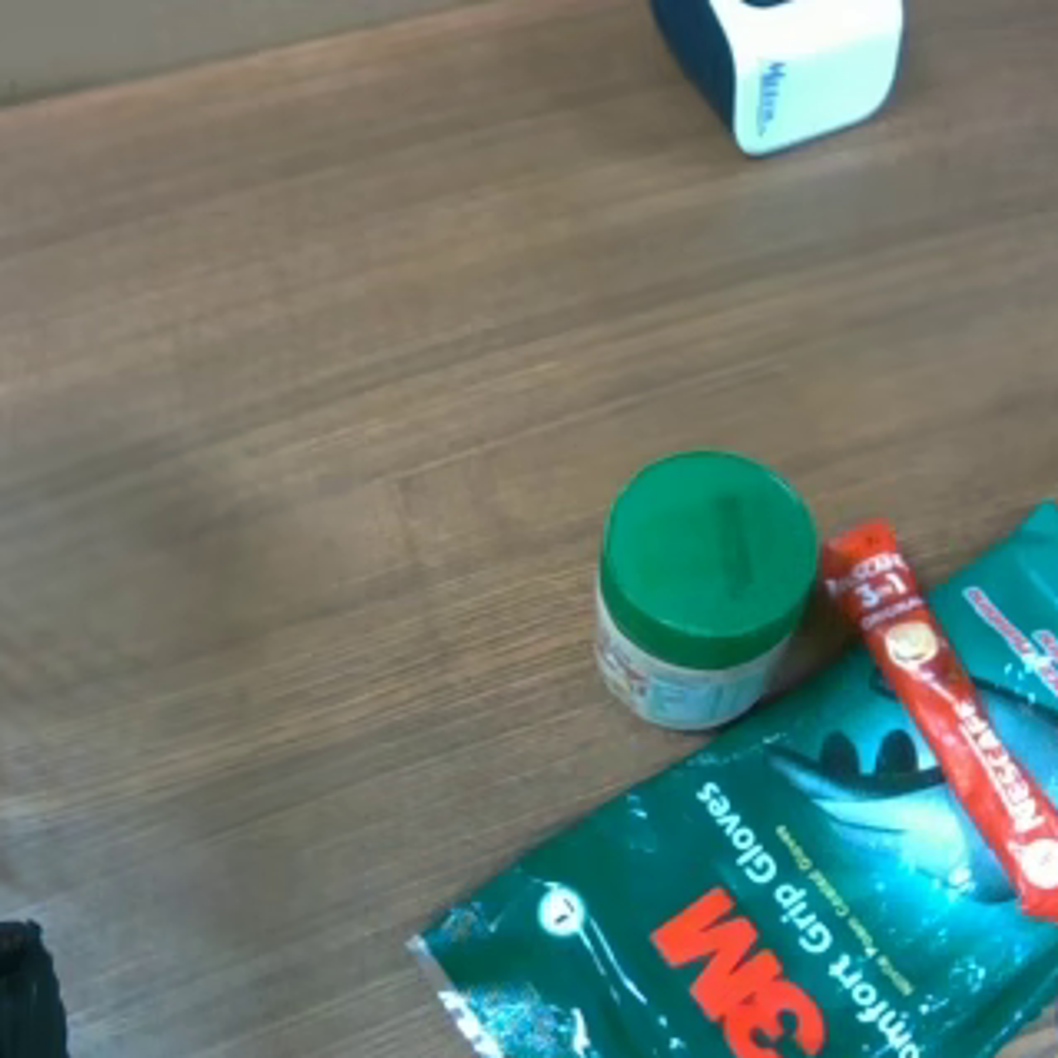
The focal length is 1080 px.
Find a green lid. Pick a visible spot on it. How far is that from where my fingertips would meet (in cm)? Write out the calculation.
Where the fingertips would meet: pixel (569, 980), depth ≈ 9.5 cm
Green lid: pixel (704, 558), depth ≈ 32.5 cm
Ahead = object depth - fingertip depth = 32.5 - 9.5 = 23.0 cm
Right of the fingertips ≈ 3.8 cm
Down from the fingertips ≈ -4.6 cm
Distance = √(ahead² + right² + down²) = √(23.0² + 3.8² + (-4.6)²) = 23.8 cm
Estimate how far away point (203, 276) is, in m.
0.486
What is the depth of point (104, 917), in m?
0.358
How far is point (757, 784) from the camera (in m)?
0.364
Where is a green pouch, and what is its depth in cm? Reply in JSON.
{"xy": [751, 966], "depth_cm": 33.5}
